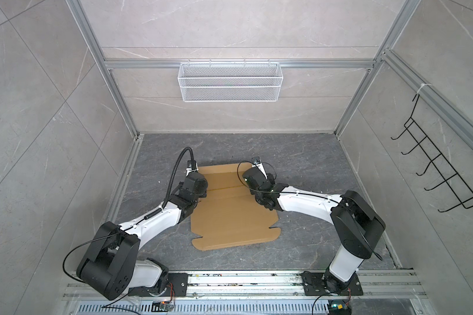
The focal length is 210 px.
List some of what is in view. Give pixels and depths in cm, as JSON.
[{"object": "white wire mesh basket", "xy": [210, 81], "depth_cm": 91.9}]
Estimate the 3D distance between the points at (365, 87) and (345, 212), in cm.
80.9
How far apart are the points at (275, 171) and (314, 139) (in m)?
0.336
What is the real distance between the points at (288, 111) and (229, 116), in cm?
32.6
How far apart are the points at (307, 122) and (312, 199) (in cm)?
77.2
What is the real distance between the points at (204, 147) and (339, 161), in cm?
72.3
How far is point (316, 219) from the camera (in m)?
0.913
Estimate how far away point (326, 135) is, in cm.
125.3
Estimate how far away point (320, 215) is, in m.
0.543
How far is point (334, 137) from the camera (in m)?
1.264
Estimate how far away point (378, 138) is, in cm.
97.6
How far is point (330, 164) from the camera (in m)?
1.104
